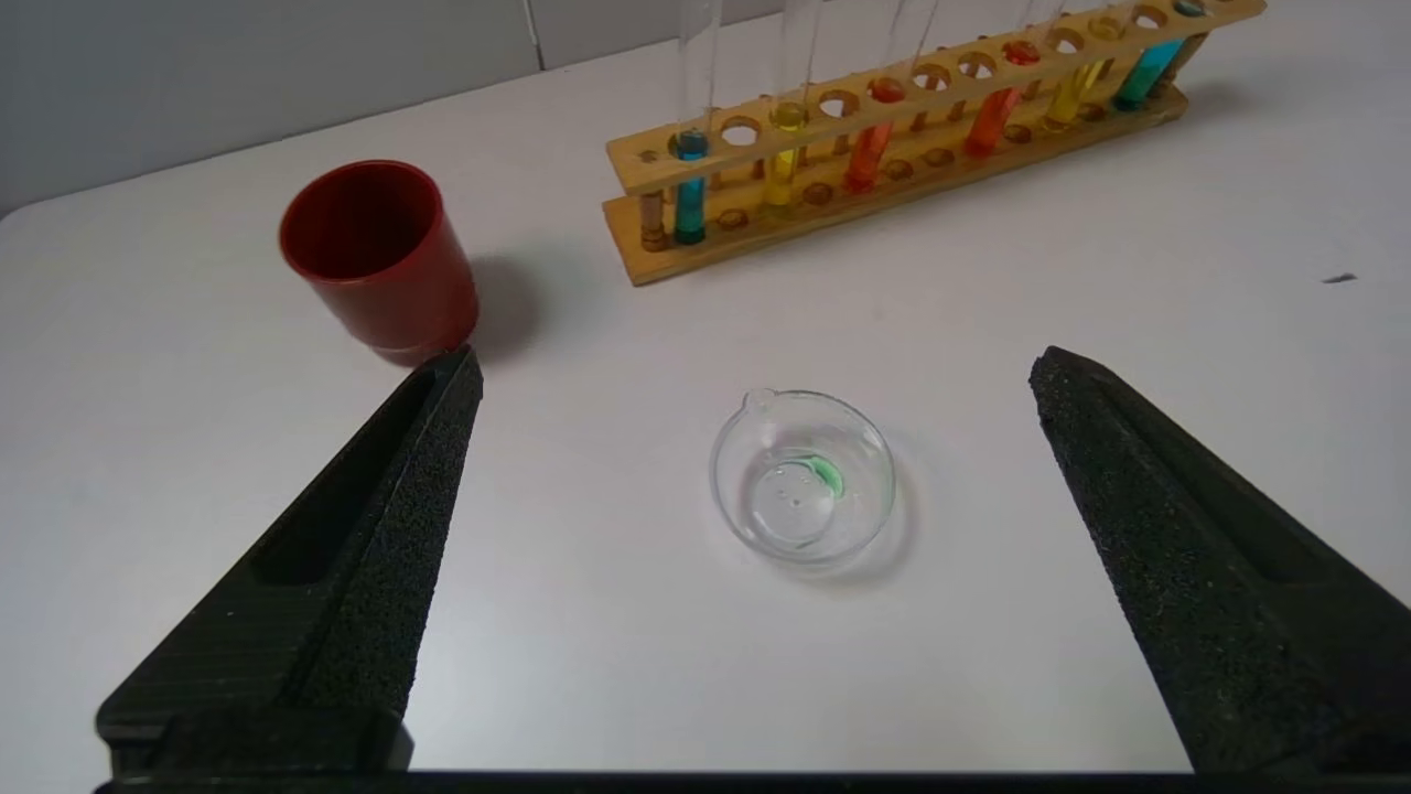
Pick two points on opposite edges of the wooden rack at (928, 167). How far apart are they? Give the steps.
Real span: about 39.3 cm
Edge pixels: (606, 219), (1203, 38)
Span in the image = sqrt((1203 - 606)^2 + (219 - 38)^2) = 624 px
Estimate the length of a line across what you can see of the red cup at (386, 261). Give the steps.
Real span: about 7.2 cm
Edge pixels: (316, 293), (454, 232)
Span in the image = sqrt((454 - 316)^2 + (293 - 232)^2) = 151 px
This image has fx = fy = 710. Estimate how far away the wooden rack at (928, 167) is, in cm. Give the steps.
Depth = focal length * real span / span in the image = 710 * 39.3 / 624 = 44.7 cm
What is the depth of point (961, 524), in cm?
36.7
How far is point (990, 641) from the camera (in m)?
0.34
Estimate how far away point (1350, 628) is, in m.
0.07
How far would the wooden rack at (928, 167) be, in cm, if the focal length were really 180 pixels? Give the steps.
Depth = focal length * real span / span in the image = 180 * 39.3 / 624 = 11.3 cm
